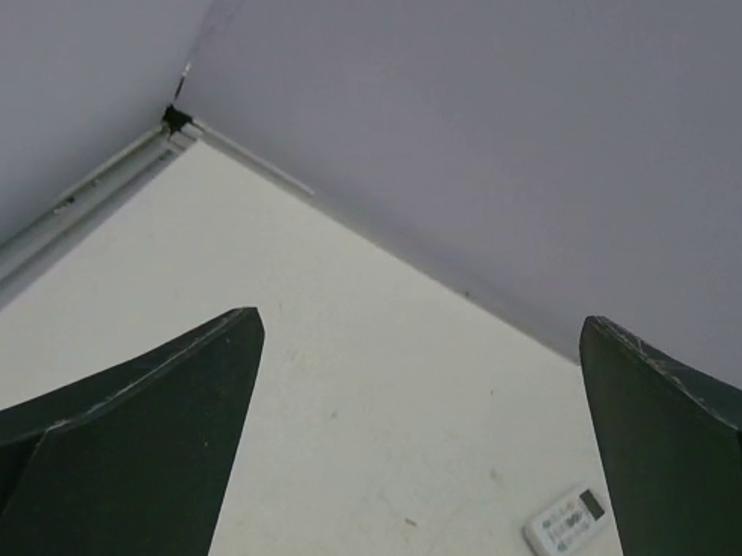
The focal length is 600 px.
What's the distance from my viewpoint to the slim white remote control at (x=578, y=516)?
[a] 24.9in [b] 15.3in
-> a
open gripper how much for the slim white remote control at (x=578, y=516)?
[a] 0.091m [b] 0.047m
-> b
